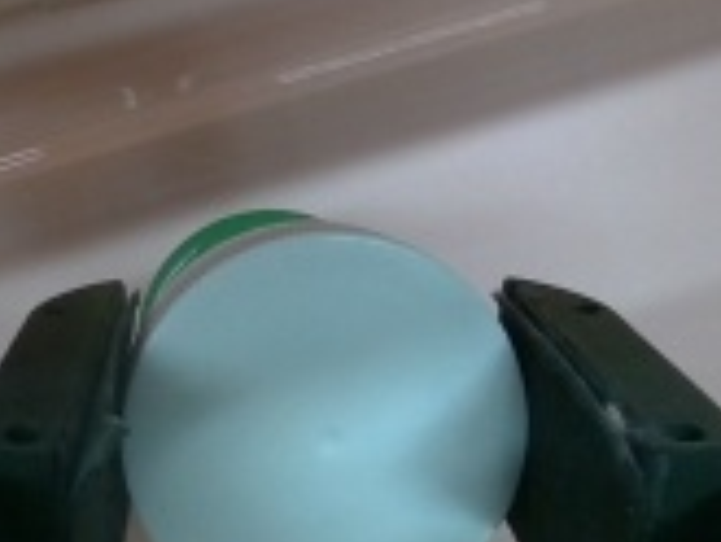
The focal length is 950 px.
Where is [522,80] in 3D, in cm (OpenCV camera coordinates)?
(3.1, -3.7, 19.4)

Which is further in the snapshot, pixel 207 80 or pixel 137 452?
pixel 207 80

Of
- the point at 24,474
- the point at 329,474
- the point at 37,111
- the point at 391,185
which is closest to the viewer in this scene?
the point at 24,474

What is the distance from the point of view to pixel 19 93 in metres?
0.168

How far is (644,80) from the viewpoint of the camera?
20.0 centimetres

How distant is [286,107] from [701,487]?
124mm

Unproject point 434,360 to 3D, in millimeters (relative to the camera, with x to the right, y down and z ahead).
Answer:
(7, 9, 94)

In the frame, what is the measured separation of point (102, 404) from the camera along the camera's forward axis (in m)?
0.084

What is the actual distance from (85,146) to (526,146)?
87mm

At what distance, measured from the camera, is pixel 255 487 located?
9.1 cm

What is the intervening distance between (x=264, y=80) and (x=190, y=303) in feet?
0.335

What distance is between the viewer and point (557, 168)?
19.8 cm

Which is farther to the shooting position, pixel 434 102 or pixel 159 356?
pixel 434 102

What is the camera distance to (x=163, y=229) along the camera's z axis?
0.593ft

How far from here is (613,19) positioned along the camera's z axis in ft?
0.648

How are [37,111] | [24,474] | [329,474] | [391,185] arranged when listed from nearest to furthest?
1. [24,474]
2. [329,474]
3. [37,111]
4. [391,185]

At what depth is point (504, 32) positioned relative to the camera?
0.193 metres

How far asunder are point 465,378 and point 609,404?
0.016 m

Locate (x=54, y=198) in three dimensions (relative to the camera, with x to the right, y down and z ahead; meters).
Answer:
(-0.059, -0.014, 0.175)

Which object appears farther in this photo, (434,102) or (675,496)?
(434,102)

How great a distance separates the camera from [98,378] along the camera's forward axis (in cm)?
8.5

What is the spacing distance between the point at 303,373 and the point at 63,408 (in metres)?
0.024

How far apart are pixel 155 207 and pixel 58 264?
2.1 cm
